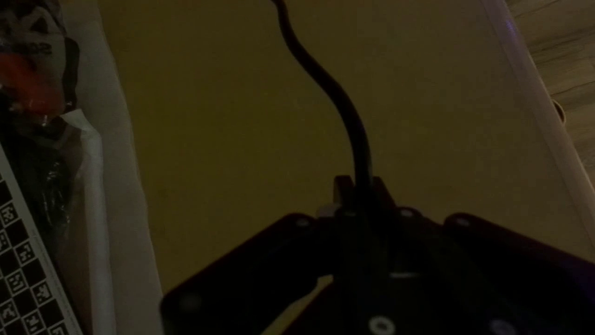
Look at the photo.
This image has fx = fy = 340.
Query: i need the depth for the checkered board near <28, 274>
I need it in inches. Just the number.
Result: 12.3
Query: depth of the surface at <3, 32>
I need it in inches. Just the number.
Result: 14.3
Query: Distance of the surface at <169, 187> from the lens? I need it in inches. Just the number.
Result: 13.4
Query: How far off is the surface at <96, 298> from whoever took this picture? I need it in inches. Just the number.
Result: 12.2
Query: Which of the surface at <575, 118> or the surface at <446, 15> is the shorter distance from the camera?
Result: surface at <446, 15>
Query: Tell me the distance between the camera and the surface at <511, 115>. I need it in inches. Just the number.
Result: 11.6
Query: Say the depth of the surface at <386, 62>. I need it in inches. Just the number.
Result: 12.8
